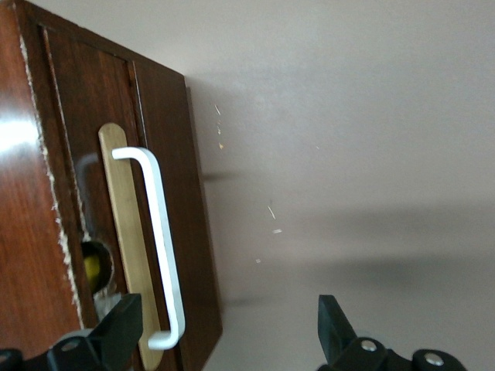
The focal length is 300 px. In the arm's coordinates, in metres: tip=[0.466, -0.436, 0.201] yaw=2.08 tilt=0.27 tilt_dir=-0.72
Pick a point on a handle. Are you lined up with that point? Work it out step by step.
Handle: at (158, 240)
Spot straight below the gripper: (285, 209)
Error right in the picture ≈ -0.074 m
Error up in the picture ≈ 0.011 m (measured in the arm's xy plane; from this camera angle, the point appears below the landing spot)
Picture right, in the arm's axes = (cos(yaw), sin(yaw)) = (cos(2.08), sin(2.08)) = (-0.487, 0.873)
Picture up, in the arm's axes = (-sin(yaw), cos(yaw)) = (-0.873, -0.487)
Move = error right × picture right + error up × picture up = -0.074 × (-0.487, 0.873) + 0.011 × (-0.873, -0.487) = (0.026, -0.070) m
Goal = tip + move = (0.466, -0.436) + (0.026, -0.070) = (0.492, -0.506) m
Distance to move = √(0.026² + (-0.070)²) = 0.075 m
Lined up (within 0.02 m)? 0.075 ≥ 0.02, so no
